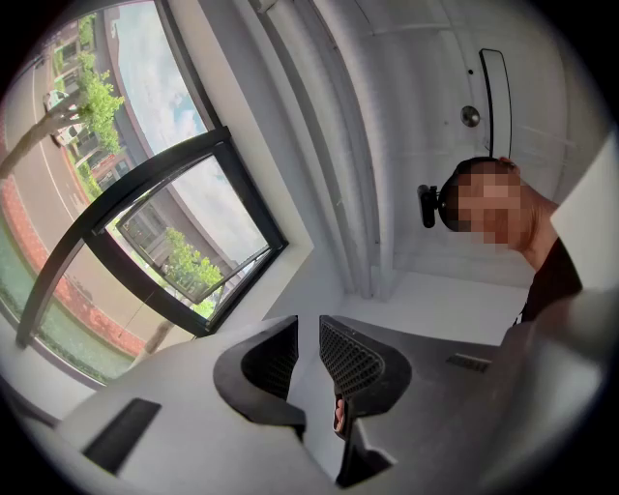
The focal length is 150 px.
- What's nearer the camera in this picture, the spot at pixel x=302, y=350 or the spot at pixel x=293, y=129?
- The spot at pixel x=293, y=129 is closer to the camera.
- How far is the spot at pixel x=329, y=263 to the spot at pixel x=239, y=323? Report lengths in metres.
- ~0.867 meters
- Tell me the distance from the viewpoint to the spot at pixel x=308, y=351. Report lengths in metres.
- Its depth is about 1.195 meters.
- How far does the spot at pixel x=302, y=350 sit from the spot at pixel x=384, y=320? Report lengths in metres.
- It comes to 0.941 meters.
